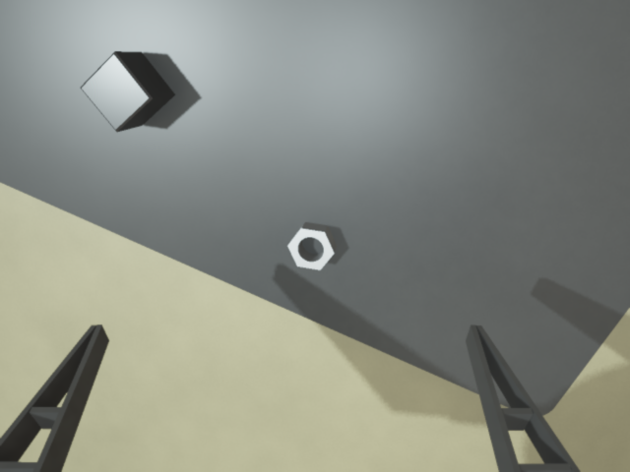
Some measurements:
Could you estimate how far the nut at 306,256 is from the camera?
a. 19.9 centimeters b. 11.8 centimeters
a. 19.9 centimeters
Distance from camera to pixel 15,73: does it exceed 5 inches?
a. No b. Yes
b. Yes
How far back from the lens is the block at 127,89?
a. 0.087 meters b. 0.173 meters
b. 0.173 meters
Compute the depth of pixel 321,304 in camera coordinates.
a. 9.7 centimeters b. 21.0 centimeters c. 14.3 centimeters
b. 21.0 centimeters
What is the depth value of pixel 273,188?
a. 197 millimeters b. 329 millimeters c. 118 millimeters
a. 197 millimeters
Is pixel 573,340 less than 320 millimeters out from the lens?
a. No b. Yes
b. Yes
